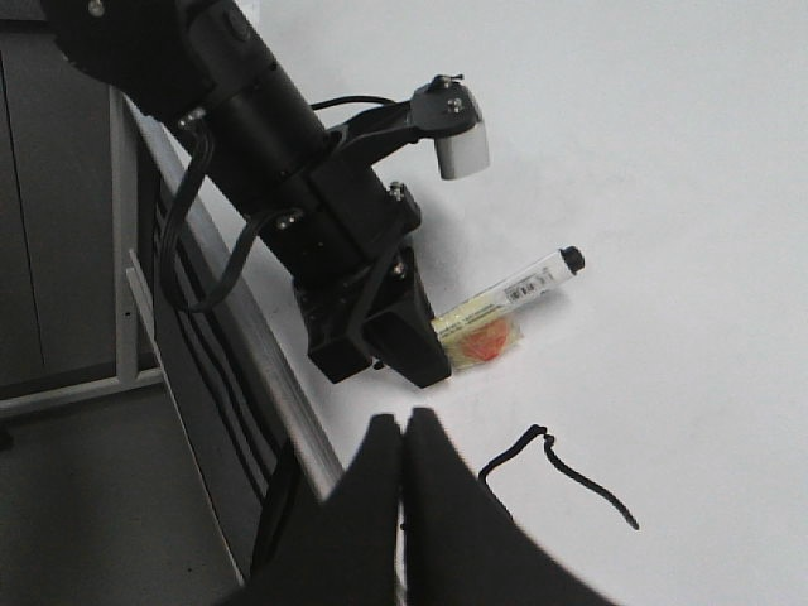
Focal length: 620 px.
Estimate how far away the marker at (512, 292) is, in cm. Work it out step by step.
Actual span ≈ 8.9 cm
Opposite edges: (436, 335), (581, 255)
Span in the image = √((581 - 436)² + (335 - 255)²) = 166 px
Depth = focal length × actual span / span in the image = 620 × 8.9 / 166 = 33.2 cm
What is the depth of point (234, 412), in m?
0.60
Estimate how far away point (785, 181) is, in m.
0.32
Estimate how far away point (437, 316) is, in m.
0.37
